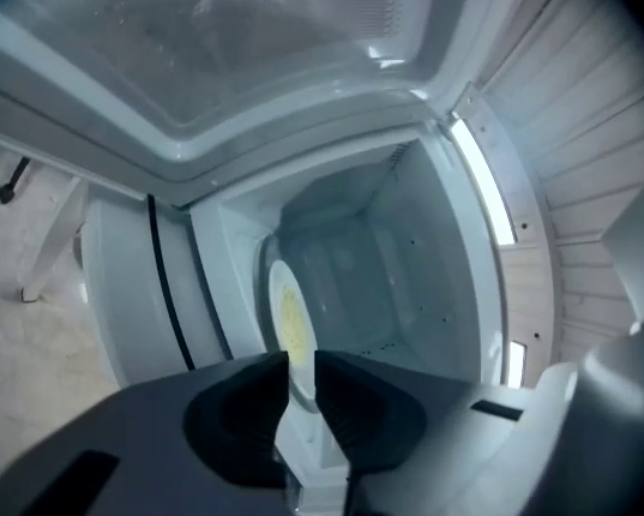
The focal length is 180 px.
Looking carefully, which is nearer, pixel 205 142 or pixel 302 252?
pixel 205 142

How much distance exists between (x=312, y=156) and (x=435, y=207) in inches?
4.39

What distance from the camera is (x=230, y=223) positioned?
0.437 feet

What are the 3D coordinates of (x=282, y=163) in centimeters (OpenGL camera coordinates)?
(-2.6, 6.6, -11.7)

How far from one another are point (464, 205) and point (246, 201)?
0.17 metres

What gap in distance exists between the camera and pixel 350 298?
350mm

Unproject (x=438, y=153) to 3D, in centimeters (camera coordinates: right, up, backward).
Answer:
(8.7, 7.7, -11.5)

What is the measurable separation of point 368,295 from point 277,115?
12.94 inches

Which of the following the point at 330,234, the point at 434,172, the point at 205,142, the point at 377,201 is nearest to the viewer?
the point at 205,142

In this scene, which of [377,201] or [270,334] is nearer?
[270,334]

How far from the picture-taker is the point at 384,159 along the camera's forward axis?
0.481ft

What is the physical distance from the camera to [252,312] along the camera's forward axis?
12.1 centimetres

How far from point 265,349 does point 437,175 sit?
0.18m

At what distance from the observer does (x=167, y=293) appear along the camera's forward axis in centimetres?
9.6

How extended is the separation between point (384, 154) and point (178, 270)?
0.611 feet

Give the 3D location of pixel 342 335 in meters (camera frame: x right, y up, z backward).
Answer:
(0.043, -0.156, -0.350)

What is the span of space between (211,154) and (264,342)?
126 mm

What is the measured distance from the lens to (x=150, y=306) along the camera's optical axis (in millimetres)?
81

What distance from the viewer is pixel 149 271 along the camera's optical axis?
0.285 ft

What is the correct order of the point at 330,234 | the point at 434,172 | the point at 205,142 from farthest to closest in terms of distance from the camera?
the point at 330,234, the point at 434,172, the point at 205,142

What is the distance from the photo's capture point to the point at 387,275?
1.101 ft

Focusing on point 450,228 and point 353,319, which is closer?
point 450,228

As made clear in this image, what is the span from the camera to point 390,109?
0.285 feet
